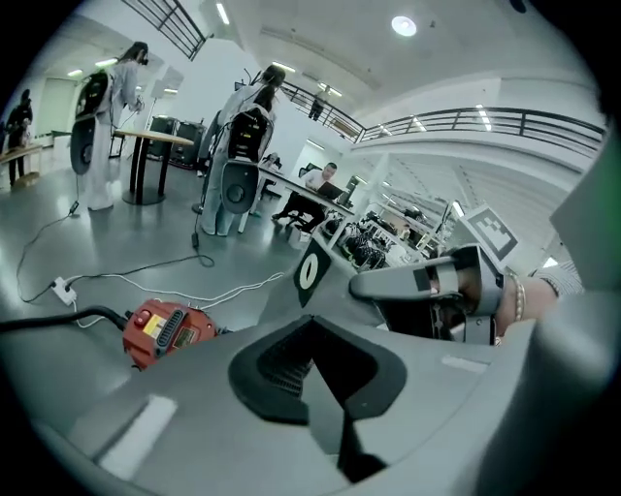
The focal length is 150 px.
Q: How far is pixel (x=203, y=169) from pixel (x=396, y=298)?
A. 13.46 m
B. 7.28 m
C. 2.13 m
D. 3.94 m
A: D.
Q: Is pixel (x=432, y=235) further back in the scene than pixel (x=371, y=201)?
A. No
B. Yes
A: A.
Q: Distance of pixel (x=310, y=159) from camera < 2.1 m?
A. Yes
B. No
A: B.
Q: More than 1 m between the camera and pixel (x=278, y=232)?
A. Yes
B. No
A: A.
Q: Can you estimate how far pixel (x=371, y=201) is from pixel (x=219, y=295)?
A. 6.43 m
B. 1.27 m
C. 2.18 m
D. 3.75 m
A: D.
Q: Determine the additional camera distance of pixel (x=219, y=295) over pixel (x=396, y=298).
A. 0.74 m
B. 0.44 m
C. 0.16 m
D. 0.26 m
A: A.
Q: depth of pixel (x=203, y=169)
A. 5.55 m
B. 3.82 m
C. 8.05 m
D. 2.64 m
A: D.
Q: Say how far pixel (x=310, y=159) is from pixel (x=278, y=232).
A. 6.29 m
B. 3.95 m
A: B.
